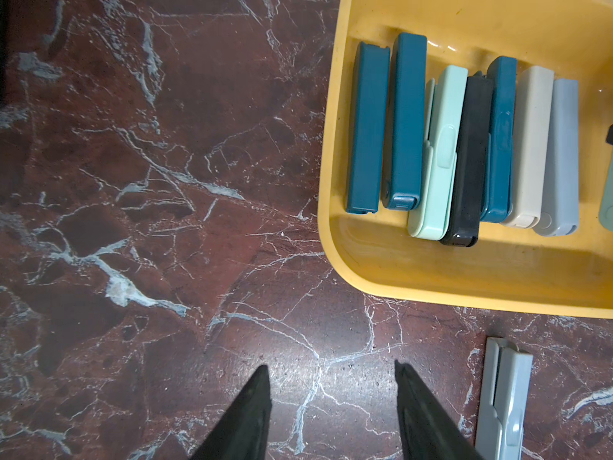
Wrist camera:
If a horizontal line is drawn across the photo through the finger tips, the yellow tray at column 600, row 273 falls above it.
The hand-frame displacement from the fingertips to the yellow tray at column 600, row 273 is 29.8 cm right, 8.3 cm down and 17.1 cm forward.
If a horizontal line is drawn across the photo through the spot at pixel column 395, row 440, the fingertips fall above it.
